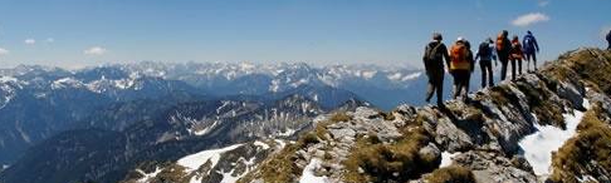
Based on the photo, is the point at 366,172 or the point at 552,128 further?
the point at 552,128

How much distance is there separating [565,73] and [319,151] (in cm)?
3841

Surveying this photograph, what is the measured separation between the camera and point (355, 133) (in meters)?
27.8

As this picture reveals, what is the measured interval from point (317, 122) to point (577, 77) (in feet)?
126

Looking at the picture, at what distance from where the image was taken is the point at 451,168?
82.6 ft

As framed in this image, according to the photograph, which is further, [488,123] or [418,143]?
[488,123]

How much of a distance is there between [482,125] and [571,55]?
36.5 m

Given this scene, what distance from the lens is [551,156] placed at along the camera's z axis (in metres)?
36.0

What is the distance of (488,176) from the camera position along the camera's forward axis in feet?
86.5

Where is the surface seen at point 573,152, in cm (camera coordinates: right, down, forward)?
(1711, 388, 3589)

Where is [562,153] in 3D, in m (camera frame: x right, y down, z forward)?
(16.11, 3.90, 35.28)

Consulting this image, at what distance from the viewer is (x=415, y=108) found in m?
33.1

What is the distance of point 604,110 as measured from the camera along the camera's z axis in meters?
50.9

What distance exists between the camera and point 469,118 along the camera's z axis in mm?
34053

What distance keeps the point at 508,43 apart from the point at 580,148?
9.93m

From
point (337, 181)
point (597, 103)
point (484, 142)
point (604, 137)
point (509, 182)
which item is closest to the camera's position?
point (337, 181)

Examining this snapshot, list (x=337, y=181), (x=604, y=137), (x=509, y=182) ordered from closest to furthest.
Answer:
(x=337, y=181) < (x=509, y=182) < (x=604, y=137)

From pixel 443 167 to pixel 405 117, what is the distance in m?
5.19

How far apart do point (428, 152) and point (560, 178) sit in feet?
28.1

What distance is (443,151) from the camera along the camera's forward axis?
95.4ft

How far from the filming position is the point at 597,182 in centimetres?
3397

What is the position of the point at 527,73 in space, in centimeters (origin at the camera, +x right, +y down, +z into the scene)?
(2004, -164, 5080)

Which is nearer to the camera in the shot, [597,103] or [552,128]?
[552,128]
